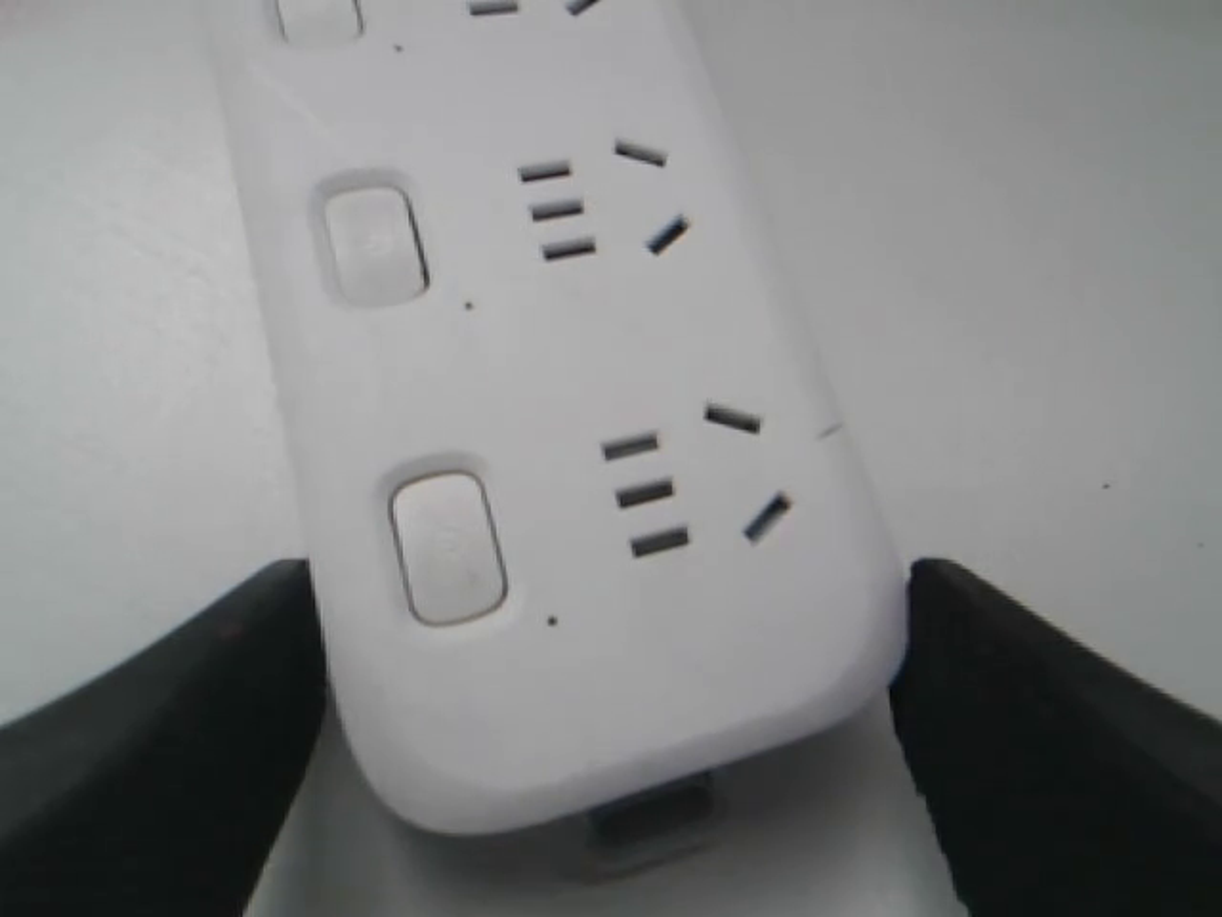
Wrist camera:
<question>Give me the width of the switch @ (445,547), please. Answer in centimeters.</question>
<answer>1.0 cm.</answer>
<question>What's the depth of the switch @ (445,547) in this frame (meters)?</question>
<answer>0.099 m.</answer>
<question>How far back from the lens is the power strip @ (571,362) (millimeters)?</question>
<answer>108 mm.</answer>
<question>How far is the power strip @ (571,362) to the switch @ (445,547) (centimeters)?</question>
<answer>2.5 cm.</answer>
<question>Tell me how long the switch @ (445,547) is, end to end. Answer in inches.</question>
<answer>0.6 in.</answer>
